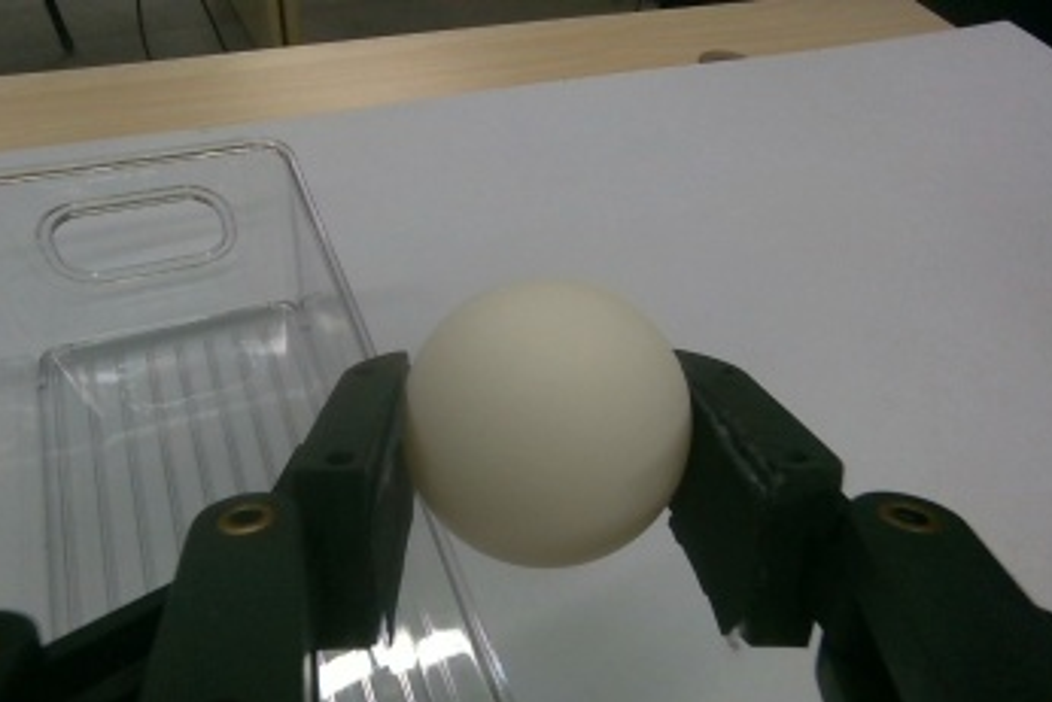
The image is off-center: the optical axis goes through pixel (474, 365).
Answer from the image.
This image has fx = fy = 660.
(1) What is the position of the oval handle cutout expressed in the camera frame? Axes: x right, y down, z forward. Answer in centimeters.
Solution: [-10.6, -4.5, 22.1]
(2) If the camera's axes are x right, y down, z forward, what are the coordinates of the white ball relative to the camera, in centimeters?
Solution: [0.8, 0.3, 7.1]
